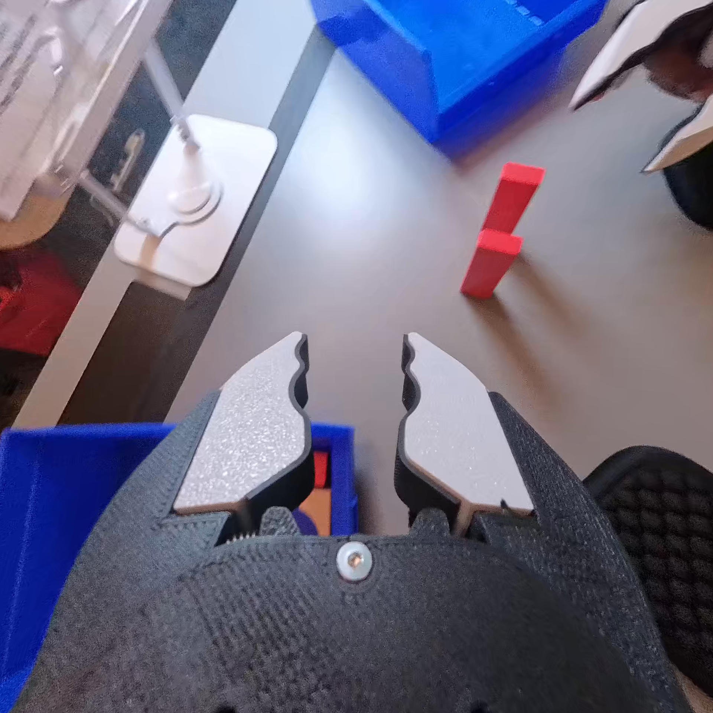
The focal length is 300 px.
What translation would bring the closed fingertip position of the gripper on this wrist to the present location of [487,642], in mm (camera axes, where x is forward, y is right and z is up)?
(-103, 18, -48)

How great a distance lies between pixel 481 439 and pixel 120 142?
198.5 cm

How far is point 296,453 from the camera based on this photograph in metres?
0.073

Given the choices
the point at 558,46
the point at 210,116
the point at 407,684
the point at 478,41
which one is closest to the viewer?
the point at 407,684

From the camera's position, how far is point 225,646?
4.1 centimetres

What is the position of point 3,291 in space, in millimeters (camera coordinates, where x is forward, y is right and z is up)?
(1072, -1266, 232)

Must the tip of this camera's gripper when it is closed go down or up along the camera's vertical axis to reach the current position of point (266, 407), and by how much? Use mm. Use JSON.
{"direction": "down", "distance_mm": 24}

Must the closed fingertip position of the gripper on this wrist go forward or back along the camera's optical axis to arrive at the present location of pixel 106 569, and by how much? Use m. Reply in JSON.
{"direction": "back", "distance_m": 0.093}

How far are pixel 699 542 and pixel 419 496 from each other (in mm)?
310

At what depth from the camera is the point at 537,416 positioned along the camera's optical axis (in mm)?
280

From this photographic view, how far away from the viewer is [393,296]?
32.6 centimetres

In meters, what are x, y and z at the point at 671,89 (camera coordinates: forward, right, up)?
(0.231, 0.243, 0.206)

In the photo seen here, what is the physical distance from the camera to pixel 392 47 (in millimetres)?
288

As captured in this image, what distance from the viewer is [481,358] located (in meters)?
0.298

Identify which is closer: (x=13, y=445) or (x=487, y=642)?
(x=487, y=642)

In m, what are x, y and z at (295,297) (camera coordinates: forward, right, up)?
(0.346, -0.070, 0.068)

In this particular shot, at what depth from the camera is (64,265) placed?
137.6cm

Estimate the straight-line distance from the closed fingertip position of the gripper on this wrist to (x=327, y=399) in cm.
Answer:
18.5

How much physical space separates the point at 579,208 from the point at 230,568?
1.323 feet

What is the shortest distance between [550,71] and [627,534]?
0.473 meters

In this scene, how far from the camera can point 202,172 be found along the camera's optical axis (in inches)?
15.35

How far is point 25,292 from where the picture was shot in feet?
3.615

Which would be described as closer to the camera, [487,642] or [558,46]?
[487,642]

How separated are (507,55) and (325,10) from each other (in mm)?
234

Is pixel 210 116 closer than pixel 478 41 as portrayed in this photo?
No

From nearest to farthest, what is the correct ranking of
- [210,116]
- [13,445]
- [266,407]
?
[266,407] < [13,445] < [210,116]

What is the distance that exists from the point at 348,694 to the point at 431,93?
0.384m
